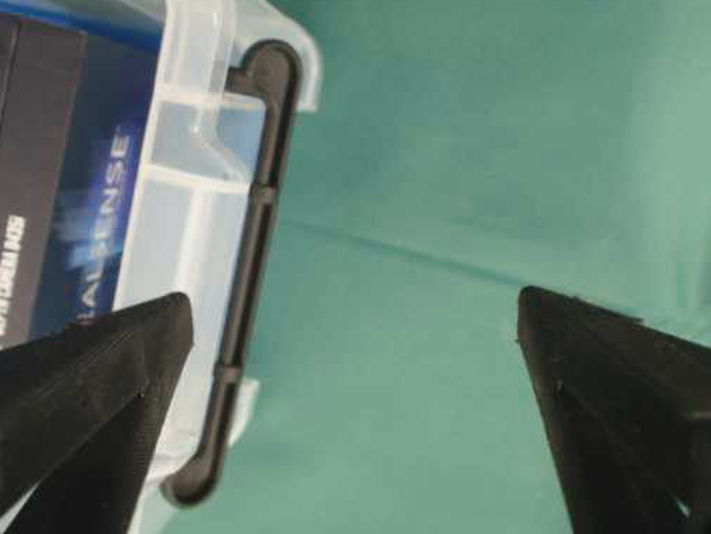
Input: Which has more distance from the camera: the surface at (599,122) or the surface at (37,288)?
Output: surface at (599,122)
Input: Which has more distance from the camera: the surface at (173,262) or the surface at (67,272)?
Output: surface at (67,272)
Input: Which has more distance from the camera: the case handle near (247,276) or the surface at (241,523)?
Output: surface at (241,523)
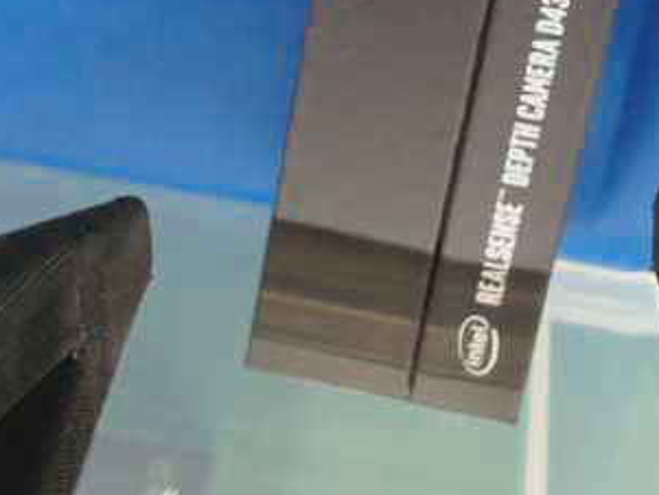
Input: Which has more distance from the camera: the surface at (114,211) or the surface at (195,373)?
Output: surface at (195,373)
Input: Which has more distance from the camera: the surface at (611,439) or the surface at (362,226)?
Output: surface at (611,439)
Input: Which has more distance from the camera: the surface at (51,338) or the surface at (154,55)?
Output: surface at (154,55)
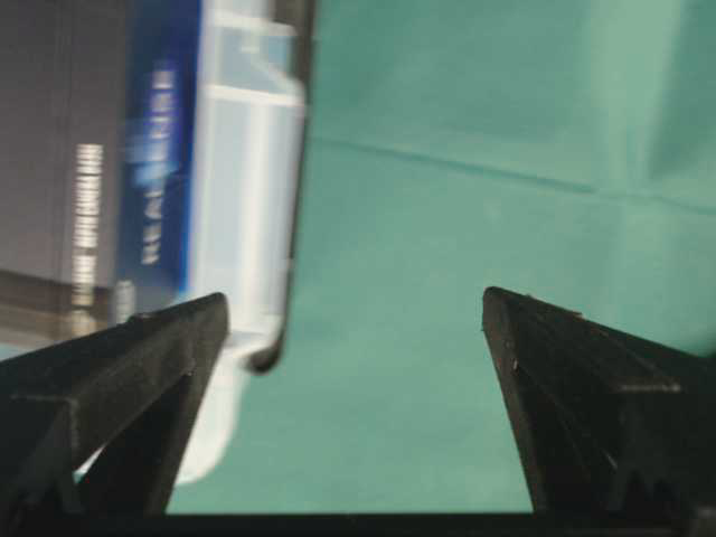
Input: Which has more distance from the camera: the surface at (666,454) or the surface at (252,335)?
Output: surface at (252,335)
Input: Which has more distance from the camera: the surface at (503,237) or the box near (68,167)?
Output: surface at (503,237)
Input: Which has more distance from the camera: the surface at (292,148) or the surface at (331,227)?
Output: surface at (331,227)
